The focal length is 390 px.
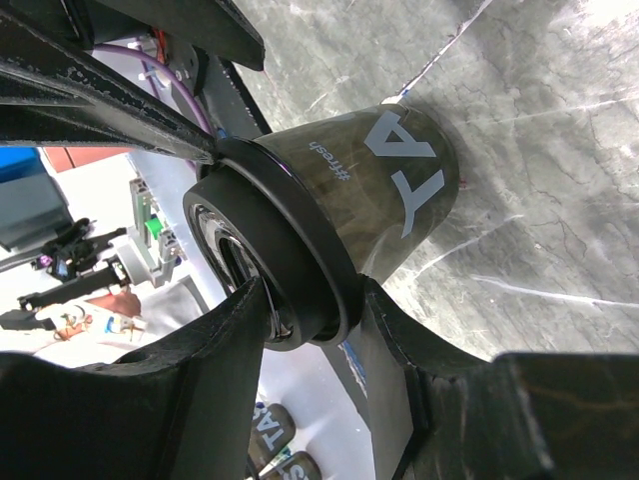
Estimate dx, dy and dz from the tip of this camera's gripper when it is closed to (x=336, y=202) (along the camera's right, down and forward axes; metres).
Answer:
(0.009, -0.030, -0.022)

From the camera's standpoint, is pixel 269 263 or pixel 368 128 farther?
pixel 368 128

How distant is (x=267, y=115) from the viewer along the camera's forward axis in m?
0.302

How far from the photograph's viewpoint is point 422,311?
252 millimetres

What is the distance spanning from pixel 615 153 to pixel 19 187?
2.552 m

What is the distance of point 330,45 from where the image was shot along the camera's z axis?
21.6 centimetres

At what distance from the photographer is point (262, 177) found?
0.393ft

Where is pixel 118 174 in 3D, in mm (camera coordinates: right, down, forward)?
(-1192, -362, 2227)

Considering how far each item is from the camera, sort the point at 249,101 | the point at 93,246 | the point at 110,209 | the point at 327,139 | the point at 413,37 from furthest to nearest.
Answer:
the point at 110,209, the point at 93,246, the point at 249,101, the point at 413,37, the point at 327,139

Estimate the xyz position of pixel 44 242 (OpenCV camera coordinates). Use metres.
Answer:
(-1.612, 0.026, 2.216)

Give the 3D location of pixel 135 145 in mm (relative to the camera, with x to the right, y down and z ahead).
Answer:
(-60, -29, 122)

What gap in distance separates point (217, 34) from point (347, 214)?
70 millimetres

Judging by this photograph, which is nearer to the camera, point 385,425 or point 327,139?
point 385,425

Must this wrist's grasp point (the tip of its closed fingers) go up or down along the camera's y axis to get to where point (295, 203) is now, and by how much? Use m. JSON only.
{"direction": "up", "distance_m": 0.029}

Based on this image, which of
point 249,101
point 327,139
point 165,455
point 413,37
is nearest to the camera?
point 165,455

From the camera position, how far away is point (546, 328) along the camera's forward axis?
0.600 ft

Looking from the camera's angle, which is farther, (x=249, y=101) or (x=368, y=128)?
(x=249, y=101)

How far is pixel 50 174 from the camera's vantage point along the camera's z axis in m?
2.119

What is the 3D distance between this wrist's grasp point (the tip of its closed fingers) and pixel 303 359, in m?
0.350

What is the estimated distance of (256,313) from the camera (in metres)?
0.120

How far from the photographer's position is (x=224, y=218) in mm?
123

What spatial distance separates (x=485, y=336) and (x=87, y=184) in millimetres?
2425

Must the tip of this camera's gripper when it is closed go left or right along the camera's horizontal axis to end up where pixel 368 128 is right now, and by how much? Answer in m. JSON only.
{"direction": "right", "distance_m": 0.022}

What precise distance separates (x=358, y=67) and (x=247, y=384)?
0.551 ft

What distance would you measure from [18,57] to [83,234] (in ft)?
7.782

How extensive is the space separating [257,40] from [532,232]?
0.134 meters

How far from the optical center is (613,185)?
0.136 meters
